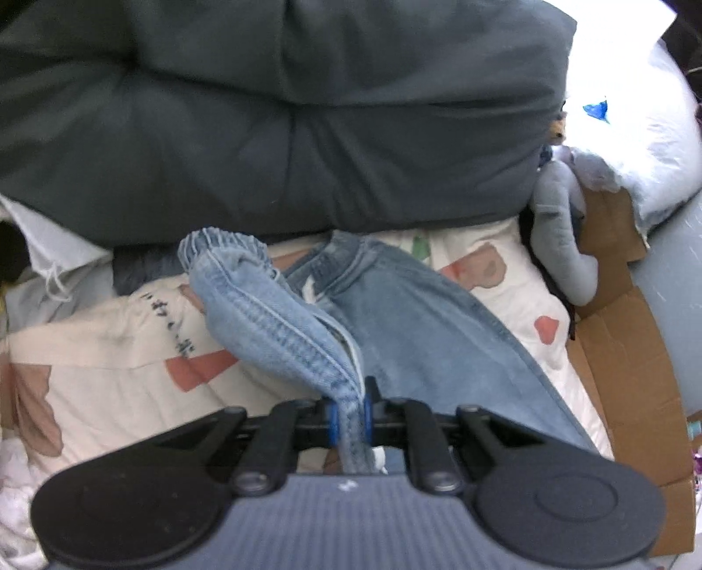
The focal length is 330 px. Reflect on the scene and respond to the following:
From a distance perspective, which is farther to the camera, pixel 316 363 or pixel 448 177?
pixel 448 177

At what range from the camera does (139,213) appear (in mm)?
271

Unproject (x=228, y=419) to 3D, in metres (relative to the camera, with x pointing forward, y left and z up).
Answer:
(0.087, 0.033, -0.034)

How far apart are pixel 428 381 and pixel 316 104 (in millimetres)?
327

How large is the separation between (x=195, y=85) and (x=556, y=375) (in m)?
0.657

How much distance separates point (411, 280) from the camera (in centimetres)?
43.0

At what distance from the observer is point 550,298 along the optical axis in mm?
489

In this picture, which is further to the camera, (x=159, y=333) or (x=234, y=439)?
(x=159, y=333)

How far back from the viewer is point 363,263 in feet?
1.328

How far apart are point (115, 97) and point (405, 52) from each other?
0.279 m

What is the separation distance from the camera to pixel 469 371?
38.6 centimetres

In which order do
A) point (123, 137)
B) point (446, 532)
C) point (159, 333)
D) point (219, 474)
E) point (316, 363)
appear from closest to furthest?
point (446, 532), point (219, 474), point (316, 363), point (123, 137), point (159, 333)

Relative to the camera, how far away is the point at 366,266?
407 mm

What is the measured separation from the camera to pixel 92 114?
18.1 centimetres

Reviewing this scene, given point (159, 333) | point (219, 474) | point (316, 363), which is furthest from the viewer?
point (159, 333)

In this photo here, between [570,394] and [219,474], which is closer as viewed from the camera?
[219,474]

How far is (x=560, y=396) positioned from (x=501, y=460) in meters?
0.522

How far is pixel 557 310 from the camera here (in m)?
0.486

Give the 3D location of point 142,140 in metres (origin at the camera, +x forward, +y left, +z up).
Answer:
(0.221, 0.176, 0.145)

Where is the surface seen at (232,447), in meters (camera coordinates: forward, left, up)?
(0.080, 0.030, -0.039)

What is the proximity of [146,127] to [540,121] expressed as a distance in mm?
489

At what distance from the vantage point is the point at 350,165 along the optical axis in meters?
0.352

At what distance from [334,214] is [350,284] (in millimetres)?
92
